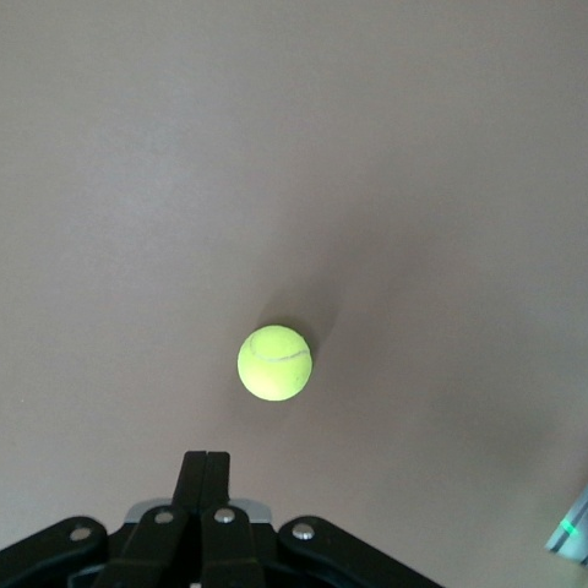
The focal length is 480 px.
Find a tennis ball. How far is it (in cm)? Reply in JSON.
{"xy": [275, 363], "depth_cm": 41.4}
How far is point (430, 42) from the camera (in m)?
0.405
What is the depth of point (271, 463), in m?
0.488
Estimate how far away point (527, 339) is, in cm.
47.1
